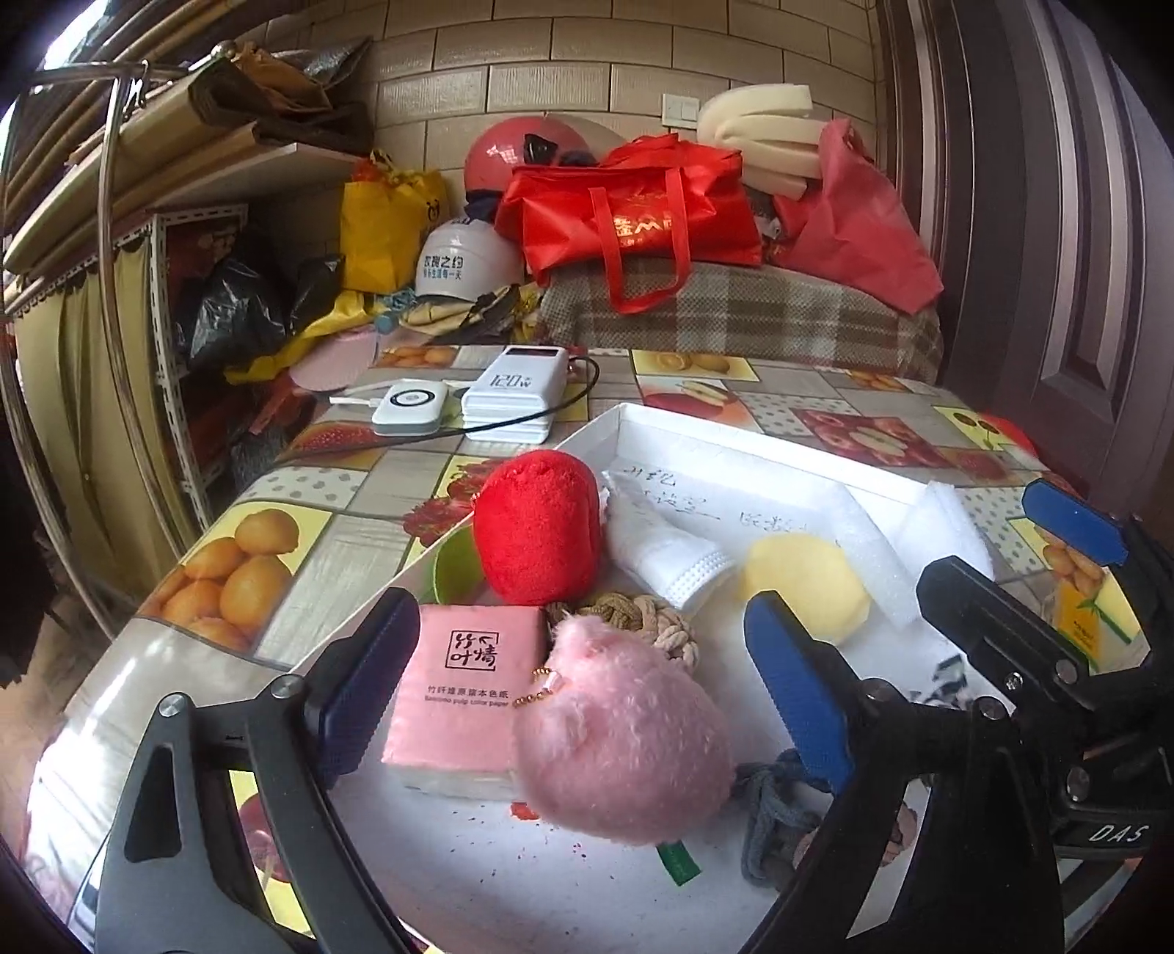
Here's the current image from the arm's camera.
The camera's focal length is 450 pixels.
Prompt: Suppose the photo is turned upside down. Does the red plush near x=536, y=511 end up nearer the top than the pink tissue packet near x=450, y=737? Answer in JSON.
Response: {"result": "no"}

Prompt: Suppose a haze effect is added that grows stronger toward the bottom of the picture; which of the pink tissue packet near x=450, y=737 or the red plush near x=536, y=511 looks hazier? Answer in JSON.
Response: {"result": "the pink tissue packet"}

